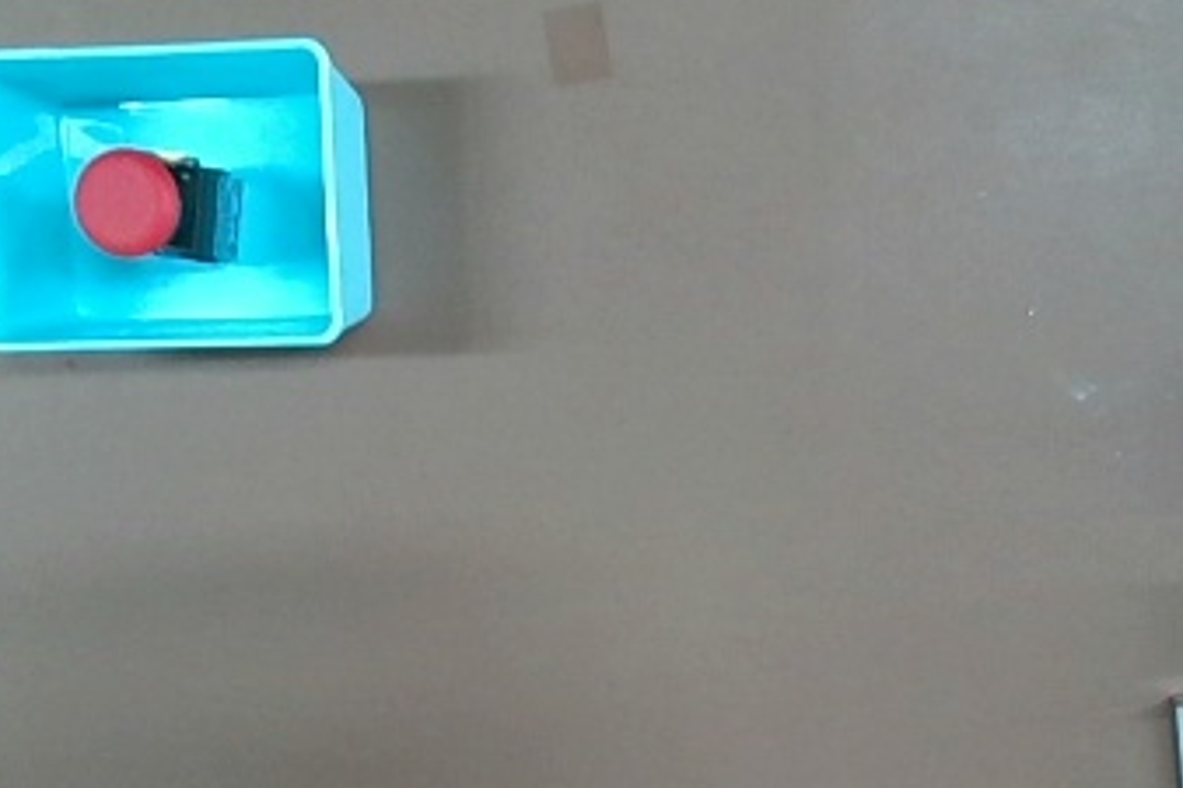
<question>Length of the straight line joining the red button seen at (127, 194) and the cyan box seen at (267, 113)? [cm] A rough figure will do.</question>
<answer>9 centimeters</answer>
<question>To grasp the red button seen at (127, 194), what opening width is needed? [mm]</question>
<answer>38 millimeters</answer>
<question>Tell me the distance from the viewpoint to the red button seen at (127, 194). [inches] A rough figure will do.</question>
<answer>19 inches</answer>
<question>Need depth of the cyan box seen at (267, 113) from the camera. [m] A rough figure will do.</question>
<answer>0.55 meters</answer>
